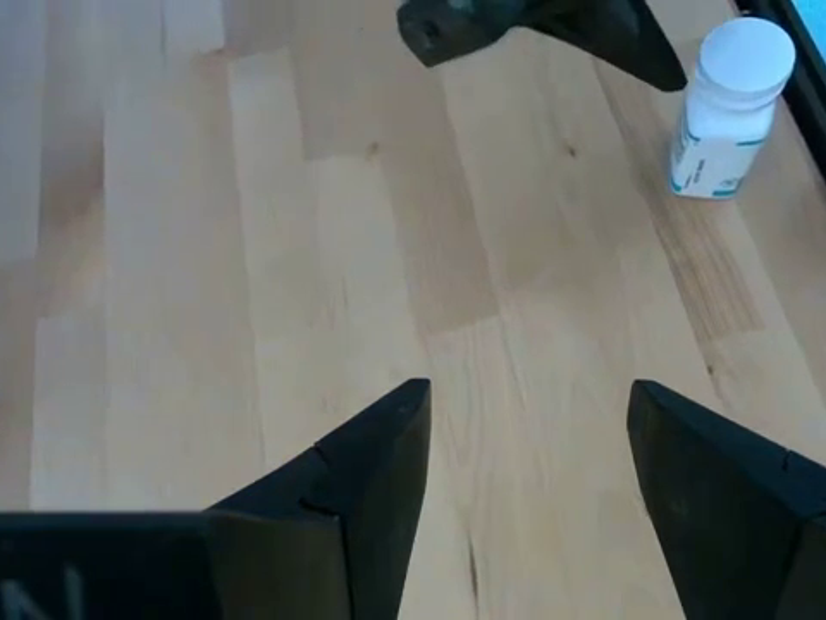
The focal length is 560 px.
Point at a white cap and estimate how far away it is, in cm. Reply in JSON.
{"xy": [747, 50], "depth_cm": 23.8}
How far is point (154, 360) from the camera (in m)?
0.320
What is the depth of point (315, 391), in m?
0.302
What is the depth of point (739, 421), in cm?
27.3
